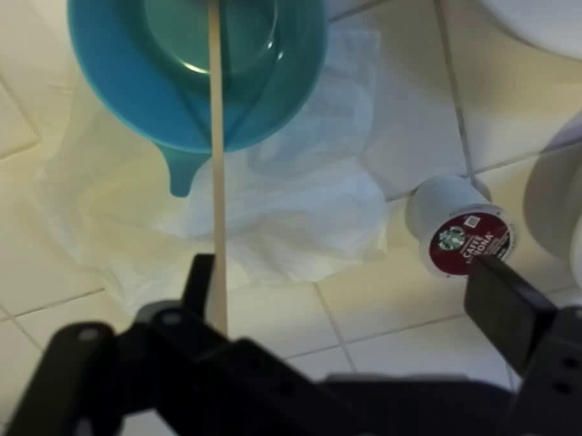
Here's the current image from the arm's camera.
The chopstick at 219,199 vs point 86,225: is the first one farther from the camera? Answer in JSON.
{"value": false}

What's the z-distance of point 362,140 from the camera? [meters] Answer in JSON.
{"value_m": 0.263}

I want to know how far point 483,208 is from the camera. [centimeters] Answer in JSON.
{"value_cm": 24.2}

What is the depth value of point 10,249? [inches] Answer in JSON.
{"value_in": 12.0}

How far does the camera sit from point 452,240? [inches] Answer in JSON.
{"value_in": 9.9}

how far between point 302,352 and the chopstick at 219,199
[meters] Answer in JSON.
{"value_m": 0.206}

